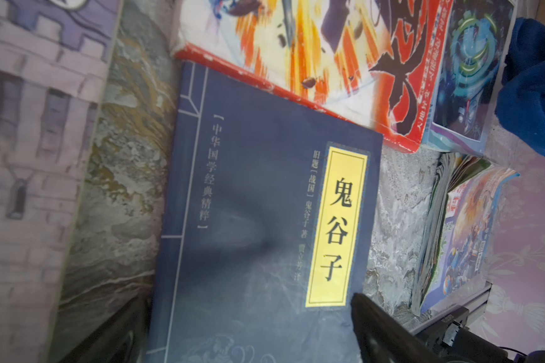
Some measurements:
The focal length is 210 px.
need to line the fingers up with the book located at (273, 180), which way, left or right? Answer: right
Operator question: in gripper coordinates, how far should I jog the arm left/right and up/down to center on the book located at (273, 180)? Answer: 1.2cm to the right, then 4.1cm up
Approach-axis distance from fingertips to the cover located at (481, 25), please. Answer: roughly 22.3cm
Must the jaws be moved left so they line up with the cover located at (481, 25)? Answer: no
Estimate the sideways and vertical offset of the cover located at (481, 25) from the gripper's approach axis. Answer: 25.9cm to the right, then 13.0cm up
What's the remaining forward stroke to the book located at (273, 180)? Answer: roughly 3.6cm
